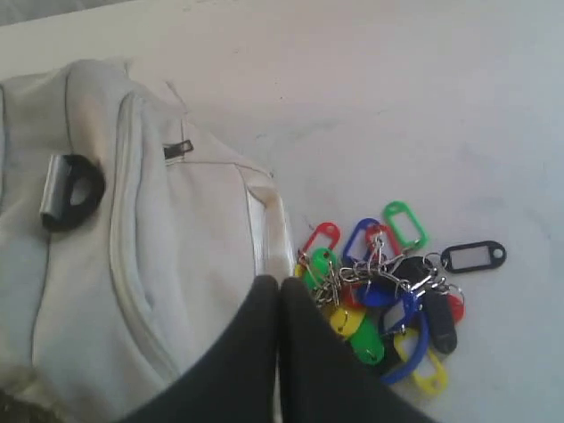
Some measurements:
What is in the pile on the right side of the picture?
It is a pile of colourful key tags with metal rings and chains.
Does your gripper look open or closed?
I can't tell for sure, because only a dark, blurry shape shows at the bottom of the view and no separate fingers are clear.
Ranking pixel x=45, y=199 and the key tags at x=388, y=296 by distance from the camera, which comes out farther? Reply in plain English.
That would be the key tags at x=388, y=296.
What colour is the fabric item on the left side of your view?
Off-white
